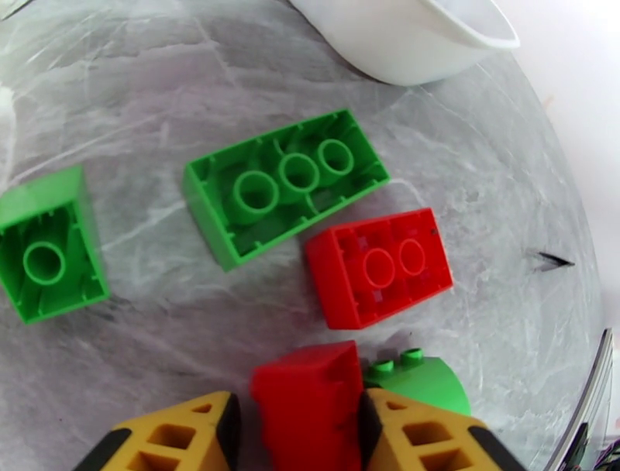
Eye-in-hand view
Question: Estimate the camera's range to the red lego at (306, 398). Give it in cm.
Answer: 7.4 cm

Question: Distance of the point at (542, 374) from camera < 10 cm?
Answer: No

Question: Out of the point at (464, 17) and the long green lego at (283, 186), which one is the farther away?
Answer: The point at (464, 17)

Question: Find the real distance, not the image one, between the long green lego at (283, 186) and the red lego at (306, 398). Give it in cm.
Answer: 6.0 cm

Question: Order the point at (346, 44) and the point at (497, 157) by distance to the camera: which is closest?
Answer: The point at (346, 44)

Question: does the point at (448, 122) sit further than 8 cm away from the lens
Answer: Yes

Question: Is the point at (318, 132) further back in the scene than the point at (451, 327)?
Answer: No

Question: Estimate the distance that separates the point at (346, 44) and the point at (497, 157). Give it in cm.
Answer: 14.2 cm

